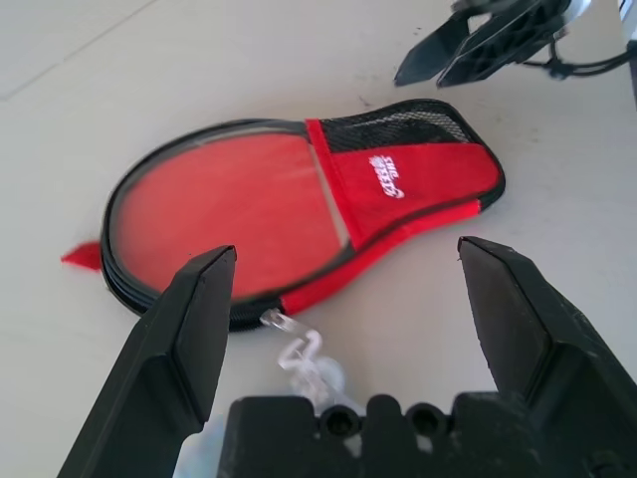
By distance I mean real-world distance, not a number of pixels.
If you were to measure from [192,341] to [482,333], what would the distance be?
7.4 cm

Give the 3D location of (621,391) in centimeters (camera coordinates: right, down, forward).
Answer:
(5.0, 2.5, 6.5)

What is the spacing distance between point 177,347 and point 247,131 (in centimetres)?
28.9

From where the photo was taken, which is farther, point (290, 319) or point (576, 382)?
point (290, 319)

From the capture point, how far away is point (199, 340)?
0.092 m

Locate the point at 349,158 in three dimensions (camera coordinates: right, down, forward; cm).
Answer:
(2.4, -6.4, 30.4)

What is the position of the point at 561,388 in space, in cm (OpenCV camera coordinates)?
(4.8, 2.9, 7.6)

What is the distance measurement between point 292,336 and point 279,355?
1.3 centimetres

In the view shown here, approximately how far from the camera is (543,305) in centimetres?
8.3

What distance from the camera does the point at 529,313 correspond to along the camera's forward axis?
82 millimetres

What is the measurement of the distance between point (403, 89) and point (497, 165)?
15.6 cm

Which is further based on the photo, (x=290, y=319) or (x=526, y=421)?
(x=290, y=319)

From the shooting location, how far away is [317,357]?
22.4 centimetres

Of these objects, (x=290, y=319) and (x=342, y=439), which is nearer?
(x=342, y=439)

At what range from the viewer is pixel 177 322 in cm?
8.5

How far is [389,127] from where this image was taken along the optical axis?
1.051ft

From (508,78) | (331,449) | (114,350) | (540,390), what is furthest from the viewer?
(508,78)

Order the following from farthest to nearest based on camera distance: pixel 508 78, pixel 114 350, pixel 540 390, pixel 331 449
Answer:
pixel 508 78
pixel 114 350
pixel 540 390
pixel 331 449

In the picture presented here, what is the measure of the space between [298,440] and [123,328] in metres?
0.225

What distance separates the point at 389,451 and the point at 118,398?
47mm

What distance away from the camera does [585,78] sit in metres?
0.400

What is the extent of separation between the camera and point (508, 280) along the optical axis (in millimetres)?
92

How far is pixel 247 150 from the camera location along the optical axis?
0.331 m
